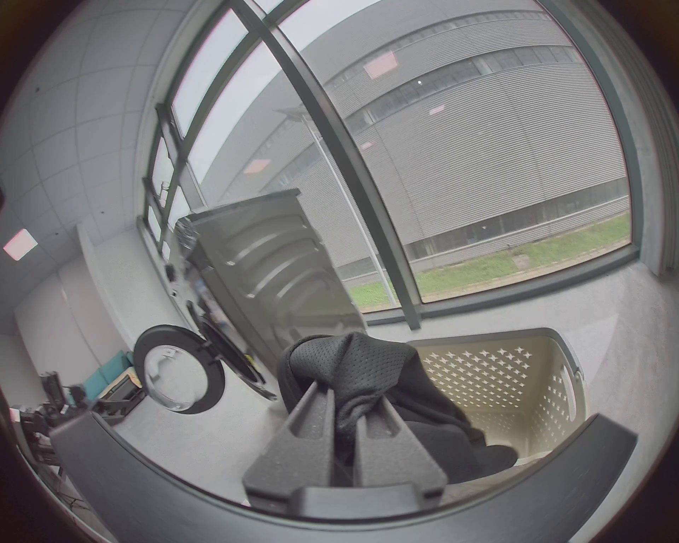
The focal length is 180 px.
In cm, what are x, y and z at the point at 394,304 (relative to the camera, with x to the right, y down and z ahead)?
(31.9, 20.9, 107.1)

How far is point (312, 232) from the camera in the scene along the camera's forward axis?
0.589 meters

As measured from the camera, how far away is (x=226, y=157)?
1.142 meters

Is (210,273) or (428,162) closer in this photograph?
(210,273)

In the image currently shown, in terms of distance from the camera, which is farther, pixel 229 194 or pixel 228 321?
pixel 229 194

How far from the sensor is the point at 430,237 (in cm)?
82.7

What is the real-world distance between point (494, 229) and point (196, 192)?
2299 mm

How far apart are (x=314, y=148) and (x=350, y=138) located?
20.8 cm

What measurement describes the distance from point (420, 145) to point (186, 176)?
6.619ft

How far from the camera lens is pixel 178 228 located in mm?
283

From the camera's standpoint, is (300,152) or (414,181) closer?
(414,181)

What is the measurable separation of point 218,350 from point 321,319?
19.21 inches

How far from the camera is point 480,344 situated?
0.314 metres

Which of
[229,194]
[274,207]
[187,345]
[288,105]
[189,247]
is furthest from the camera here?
[229,194]

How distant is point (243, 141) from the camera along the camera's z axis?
3.333ft

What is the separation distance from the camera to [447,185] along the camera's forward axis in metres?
0.687

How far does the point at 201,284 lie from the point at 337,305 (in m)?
0.404

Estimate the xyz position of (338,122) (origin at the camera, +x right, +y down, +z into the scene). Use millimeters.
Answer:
(-12, -658, 682)

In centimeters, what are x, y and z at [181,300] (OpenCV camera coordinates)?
(-57.9, 11.0, 53.2)

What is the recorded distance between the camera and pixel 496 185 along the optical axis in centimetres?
58.9

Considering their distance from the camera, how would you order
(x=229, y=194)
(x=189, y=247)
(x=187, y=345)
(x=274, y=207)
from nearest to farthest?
(x=189, y=247), (x=274, y=207), (x=187, y=345), (x=229, y=194)

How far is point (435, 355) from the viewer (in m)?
0.380

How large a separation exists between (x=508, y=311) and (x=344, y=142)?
106.7 centimetres
